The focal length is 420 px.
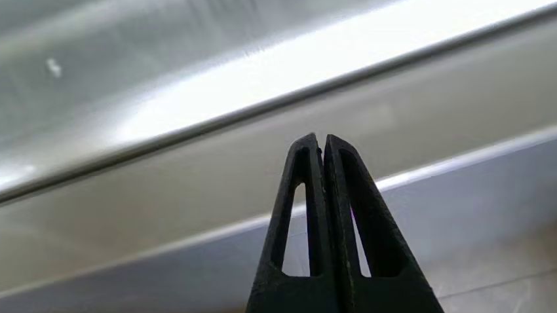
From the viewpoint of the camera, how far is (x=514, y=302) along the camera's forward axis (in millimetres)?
848

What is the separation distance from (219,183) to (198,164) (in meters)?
0.017

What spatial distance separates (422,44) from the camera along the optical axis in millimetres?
221

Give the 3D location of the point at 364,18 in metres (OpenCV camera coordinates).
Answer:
(0.043, -0.070, 0.213)

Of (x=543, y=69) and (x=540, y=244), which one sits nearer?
(x=543, y=69)

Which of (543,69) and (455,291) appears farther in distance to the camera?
(455,291)

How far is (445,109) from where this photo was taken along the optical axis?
0.213 m

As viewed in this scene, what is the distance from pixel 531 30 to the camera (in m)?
0.216

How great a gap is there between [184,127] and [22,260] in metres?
0.133

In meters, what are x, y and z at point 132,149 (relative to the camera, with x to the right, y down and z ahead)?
(-0.085, -0.004, 0.248)

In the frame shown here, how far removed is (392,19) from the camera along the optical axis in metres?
0.212

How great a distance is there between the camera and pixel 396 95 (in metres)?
0.221

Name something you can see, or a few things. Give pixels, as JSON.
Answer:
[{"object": "fridge drawer", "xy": [61, 89]}]

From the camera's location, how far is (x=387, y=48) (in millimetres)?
220

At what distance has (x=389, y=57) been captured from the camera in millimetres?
224

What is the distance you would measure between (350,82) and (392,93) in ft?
0.077

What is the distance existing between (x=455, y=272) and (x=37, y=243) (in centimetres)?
84.6
